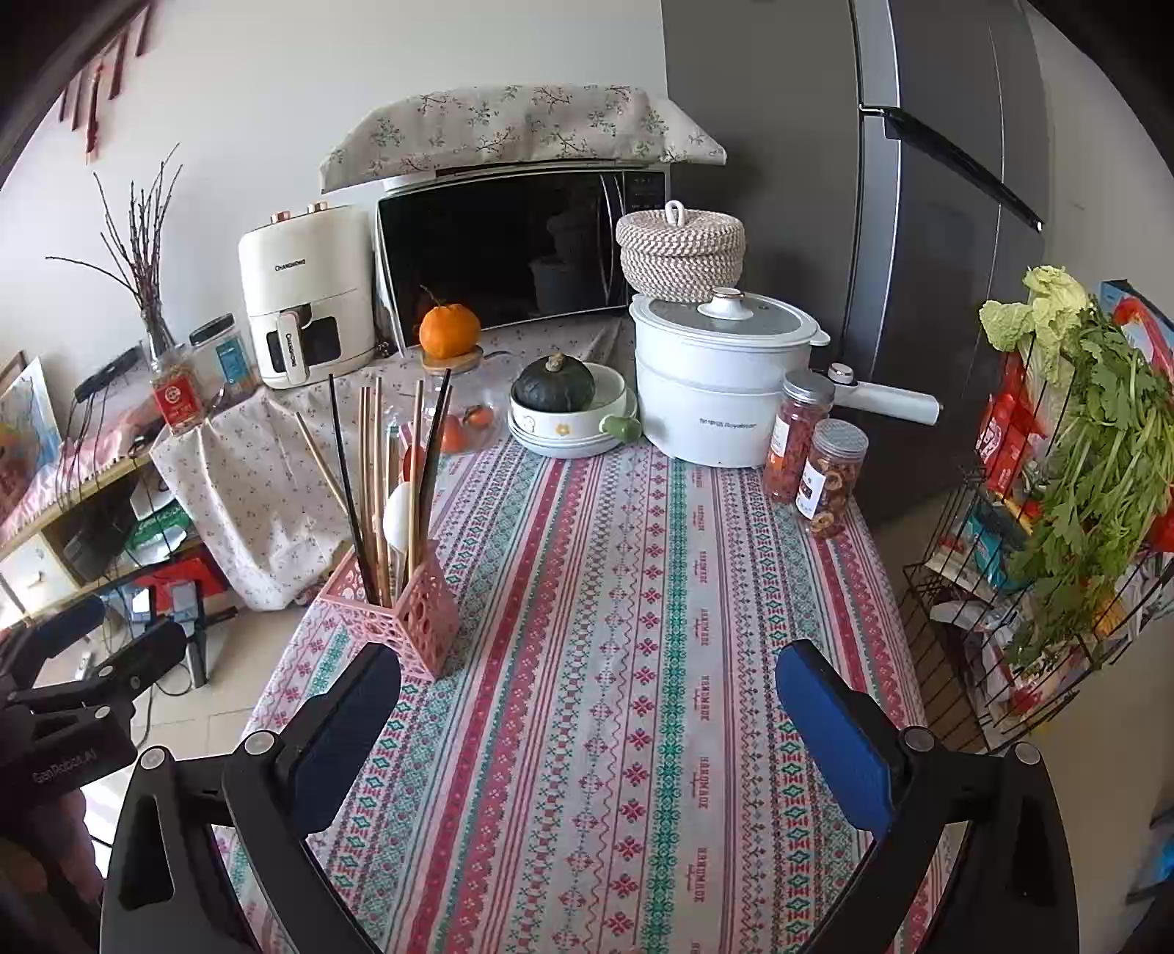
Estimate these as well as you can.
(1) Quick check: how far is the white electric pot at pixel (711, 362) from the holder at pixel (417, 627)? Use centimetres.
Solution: 37.3 centimetres.
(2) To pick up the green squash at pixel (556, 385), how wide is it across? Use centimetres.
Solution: 10.0 centimetres.
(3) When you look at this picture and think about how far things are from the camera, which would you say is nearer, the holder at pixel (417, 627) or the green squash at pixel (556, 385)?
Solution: The holder.
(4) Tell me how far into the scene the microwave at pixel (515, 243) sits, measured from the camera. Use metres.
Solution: 0.577 metres.
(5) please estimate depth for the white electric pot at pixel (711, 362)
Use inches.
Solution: 17.3 inches.
